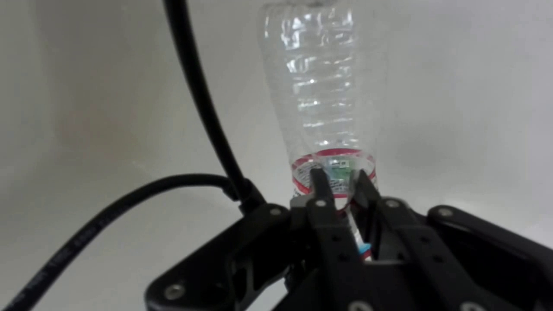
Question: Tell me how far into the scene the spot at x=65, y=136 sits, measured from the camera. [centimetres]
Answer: 34.9

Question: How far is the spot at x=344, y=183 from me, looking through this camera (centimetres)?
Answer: 16.1

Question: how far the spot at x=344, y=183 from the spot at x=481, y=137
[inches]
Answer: 6.0

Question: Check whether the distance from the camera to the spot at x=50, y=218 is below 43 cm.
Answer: Yes

